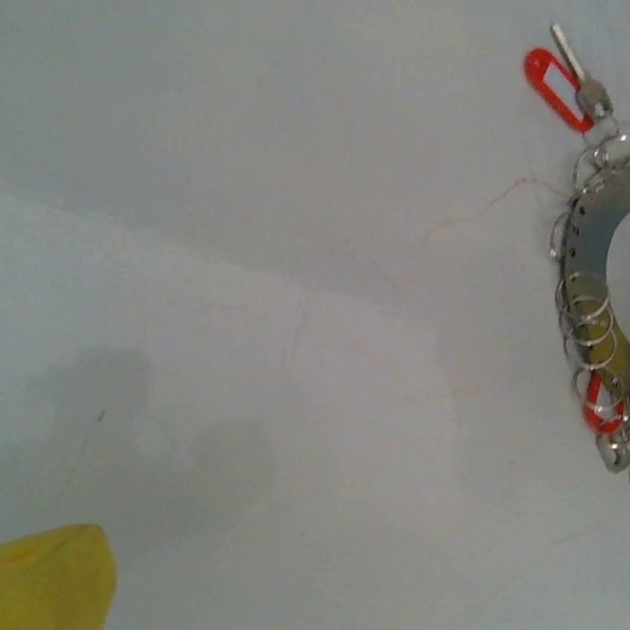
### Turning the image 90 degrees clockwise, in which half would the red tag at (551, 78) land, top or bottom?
bottom

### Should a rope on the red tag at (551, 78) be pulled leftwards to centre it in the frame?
yes

